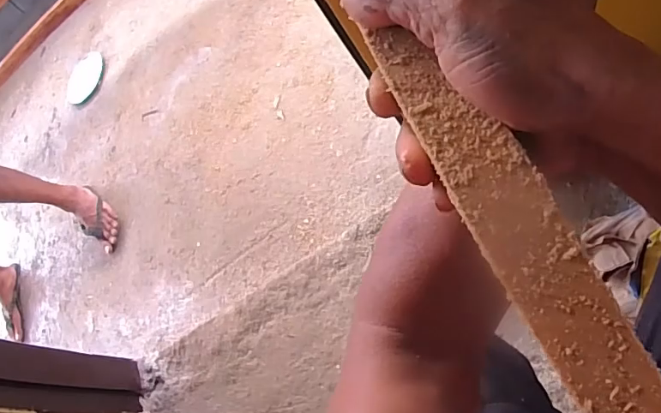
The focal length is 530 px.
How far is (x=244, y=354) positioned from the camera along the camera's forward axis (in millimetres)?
965

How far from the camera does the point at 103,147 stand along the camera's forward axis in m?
1.423

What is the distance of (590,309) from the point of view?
0.463 feet

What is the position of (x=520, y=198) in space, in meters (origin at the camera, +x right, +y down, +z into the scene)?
(0.058, -0.002, 0.155)

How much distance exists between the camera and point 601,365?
0.450 feet

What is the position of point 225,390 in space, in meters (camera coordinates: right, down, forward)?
(-0.219, 0.339, 0.953)

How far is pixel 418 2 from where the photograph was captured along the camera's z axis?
6.29 inches

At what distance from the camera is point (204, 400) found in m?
0.963

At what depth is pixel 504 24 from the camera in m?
0.141

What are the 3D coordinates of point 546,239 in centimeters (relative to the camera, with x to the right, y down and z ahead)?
(6.5, 1.0, 15.0)

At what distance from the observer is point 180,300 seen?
1.127m

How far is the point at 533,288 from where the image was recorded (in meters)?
0.149
